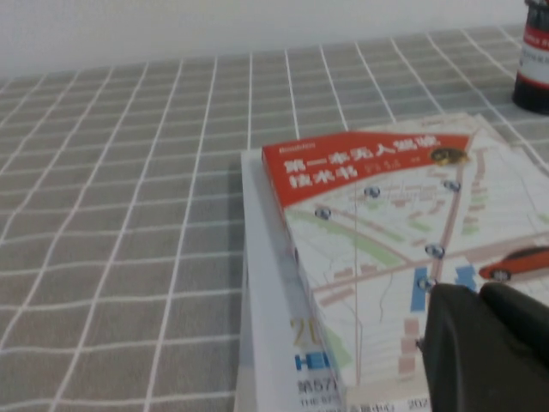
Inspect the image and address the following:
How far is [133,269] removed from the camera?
1.212ft

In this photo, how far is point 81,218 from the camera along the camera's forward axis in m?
0.432

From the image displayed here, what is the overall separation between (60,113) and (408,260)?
0.488m

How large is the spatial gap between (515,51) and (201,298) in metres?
0.511

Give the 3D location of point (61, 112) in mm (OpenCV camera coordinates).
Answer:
(-249, -120, 627)

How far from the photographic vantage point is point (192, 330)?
315 millimetres

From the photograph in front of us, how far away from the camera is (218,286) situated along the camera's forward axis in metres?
0.345

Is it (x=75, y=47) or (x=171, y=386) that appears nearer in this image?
(x=171, y=386)

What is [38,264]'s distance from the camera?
38.6 cm

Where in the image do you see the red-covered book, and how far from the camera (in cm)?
(403, 223), 32.0 cm

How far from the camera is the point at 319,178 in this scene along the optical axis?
373 millimetres

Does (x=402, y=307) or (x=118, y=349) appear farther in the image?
(x=118, y=349)

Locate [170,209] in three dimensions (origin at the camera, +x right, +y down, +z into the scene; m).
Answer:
(-0.082, -0.003, 0.428)

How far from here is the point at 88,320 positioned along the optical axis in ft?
1.092

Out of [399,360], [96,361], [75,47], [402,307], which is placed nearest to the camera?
[399,360]

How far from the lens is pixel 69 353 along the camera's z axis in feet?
1.024

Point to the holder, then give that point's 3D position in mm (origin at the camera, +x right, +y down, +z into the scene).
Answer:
[533, 60], at (241, -139, 478)

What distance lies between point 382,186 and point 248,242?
0.099 meters

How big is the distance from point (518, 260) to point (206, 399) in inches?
7.20
